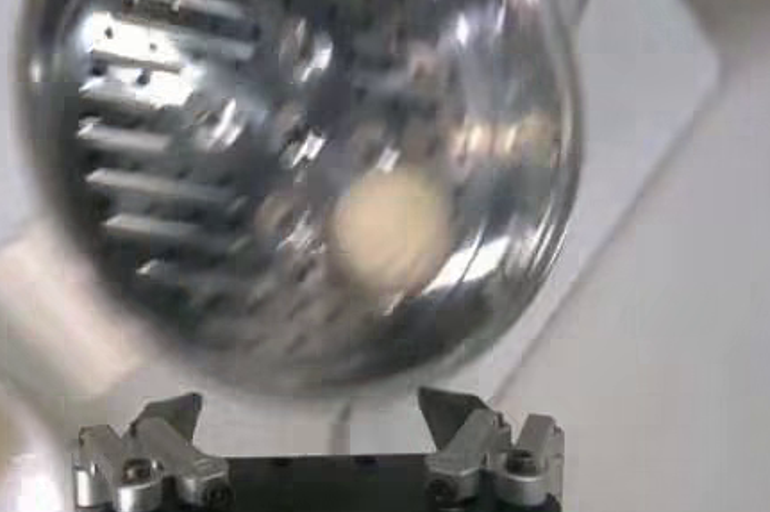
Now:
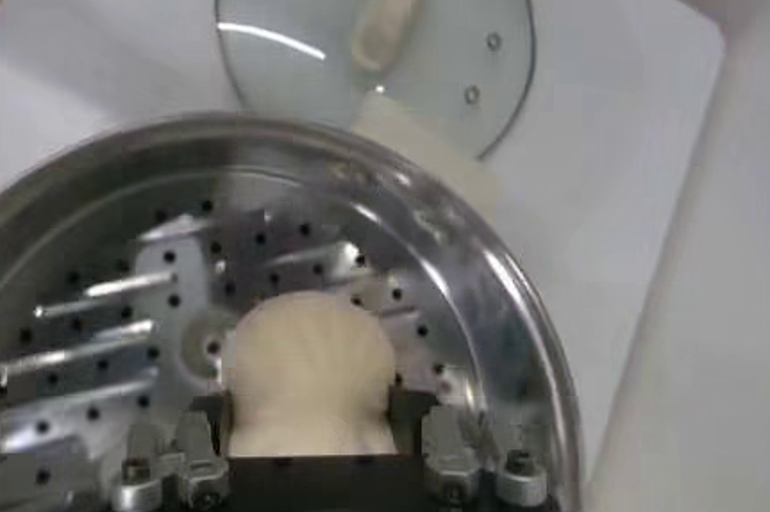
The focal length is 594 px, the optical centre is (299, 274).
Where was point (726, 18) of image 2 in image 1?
[731, 53]
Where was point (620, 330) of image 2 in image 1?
[578, 250]
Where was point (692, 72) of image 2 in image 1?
[694, 80]
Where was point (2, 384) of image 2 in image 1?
out of view
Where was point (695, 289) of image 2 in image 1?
[644, 242]
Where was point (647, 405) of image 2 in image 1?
[579, 317]
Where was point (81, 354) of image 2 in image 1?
[203, 5]
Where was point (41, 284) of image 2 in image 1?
out of view
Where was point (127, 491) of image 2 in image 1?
on the gripper
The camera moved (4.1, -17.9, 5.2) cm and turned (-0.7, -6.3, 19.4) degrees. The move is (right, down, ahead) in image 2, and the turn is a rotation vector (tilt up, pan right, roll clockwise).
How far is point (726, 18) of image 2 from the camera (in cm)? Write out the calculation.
Same point in image 1: (731, 53)
Lens distortion: small
With the camera's turn undone = (731, 53) rotated by (0.7, 6.3, -19.4) degrees = (729, -129)
Parallax in y = -129 - 18 = -147 px
Pixels from centre = -129 - 274 = -403 px
Depth = (focal length * move down - pixels from centre * move ahead) / parallax = (594 * (-17.9) - (-403) * 5.2) / (-147) = (-10632.6 - (-2095.6)) / (-147) = -8537 / (-147) = 58.1 cm
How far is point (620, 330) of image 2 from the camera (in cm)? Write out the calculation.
Same point in image 1: (578, 250)
Lens distortion: small
With the camera's turn undone = (578, 250) rotated by (0.7, 6.3, -19.4) degrees = (634, 133)
Parallax in y = 133 - 330 = -197 px
Pixels from centre = 133 - 274 = -141 px
Depth = (focal length * move down - pixels from centre * move ahead) / parallax = (594 * (-17.9) - (-141) * 5.2) / (-197) = (-10632.6 - (-733.2)) / (-197) = -9899.4 / (-197) = 50.3 cm
